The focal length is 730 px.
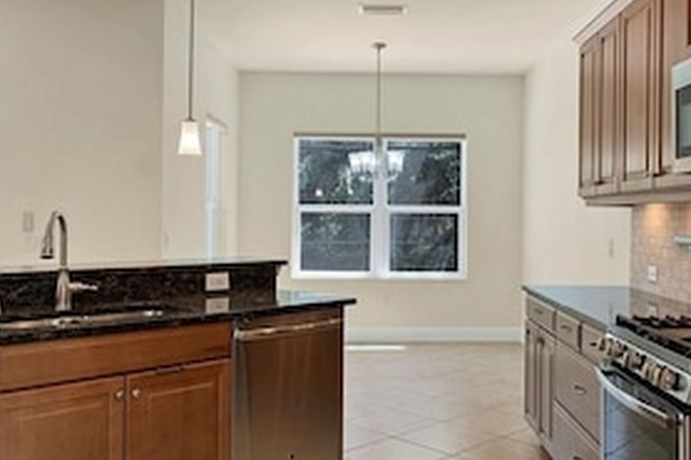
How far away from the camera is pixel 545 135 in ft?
20.9

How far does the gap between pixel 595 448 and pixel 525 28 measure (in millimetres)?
3556

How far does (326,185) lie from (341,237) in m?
0.56

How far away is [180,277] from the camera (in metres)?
3.69

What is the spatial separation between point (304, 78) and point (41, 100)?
298 cm

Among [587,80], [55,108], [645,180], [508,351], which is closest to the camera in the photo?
[645,180]

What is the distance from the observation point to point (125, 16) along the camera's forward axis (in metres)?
4.94

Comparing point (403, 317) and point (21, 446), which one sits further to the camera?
point (403, 317)

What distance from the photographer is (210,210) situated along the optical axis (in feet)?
21.8

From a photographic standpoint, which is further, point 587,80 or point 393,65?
point 393,65

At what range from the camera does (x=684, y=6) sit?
2.69m

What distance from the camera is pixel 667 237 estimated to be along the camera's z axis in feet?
12.1

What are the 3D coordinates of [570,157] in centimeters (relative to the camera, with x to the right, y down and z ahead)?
(178, -57, 556)

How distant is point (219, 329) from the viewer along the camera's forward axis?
10.2ft

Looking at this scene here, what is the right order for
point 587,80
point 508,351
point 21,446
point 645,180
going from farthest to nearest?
point 508,351, point 587,80, point 645,180, point 21,446

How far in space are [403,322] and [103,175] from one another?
141 inches

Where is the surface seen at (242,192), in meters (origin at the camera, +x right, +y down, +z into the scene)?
(-1.01, -0.39, 7.48)

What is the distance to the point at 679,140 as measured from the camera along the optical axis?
259cm

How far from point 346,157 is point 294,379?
441 centimetres

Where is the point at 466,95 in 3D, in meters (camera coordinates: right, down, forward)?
(1.26, -1.39, 7.38)

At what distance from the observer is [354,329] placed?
293 inches

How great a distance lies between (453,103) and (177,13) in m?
3.20

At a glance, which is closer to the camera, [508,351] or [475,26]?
[475,26]
